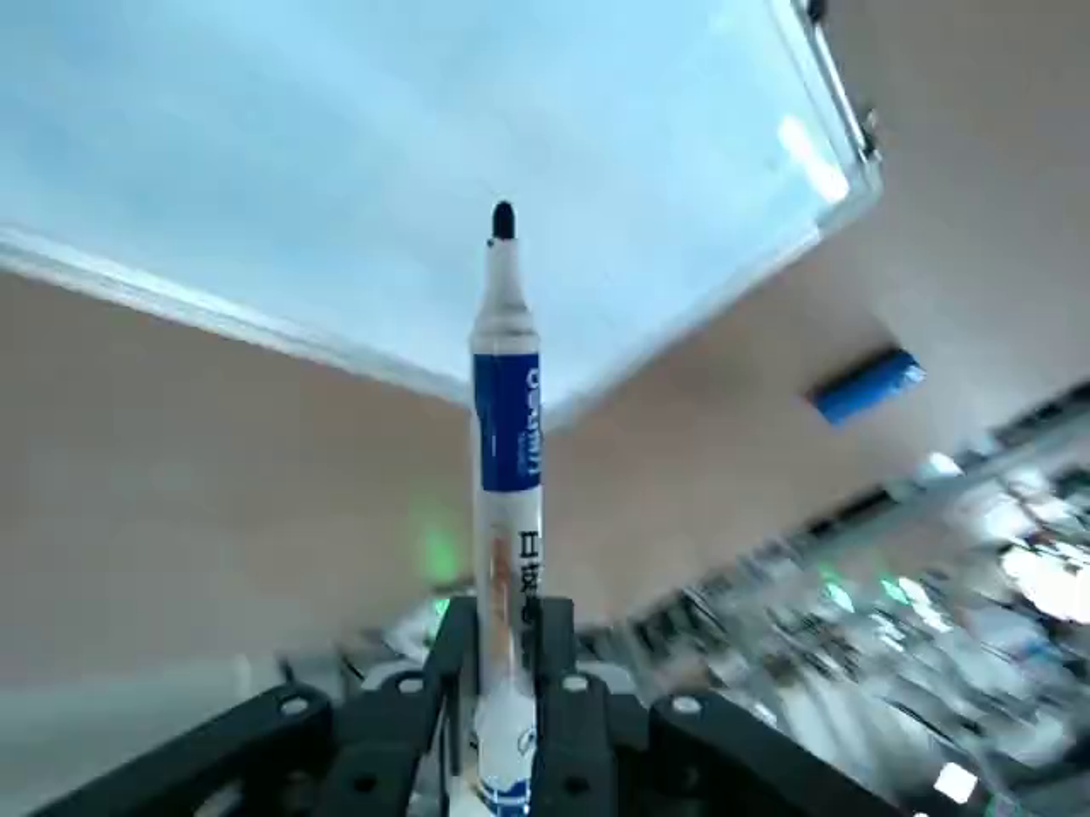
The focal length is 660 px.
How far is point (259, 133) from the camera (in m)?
0.253
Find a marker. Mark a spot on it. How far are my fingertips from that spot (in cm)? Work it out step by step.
Where the fingertips would meet: pixel (512, 632), depth ~ 15.6 cm
Marker: pixel (504, 344), depth ~ 12.9 cm
Forward = object depth - fingertip depth = 12.9 - 15.6 = -2.7 cm
Right of the fingertips ~ 0.0 cm
Down from the fingertips ~ -6.5 cm
Total distance = sqrt(forward**2 + right**2 + down**2) = sqrt((-2.7)**2 + 0.0**2 + (-6.5)**2) = 7.0 cm
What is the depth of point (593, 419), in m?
0.584
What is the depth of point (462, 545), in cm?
73.5
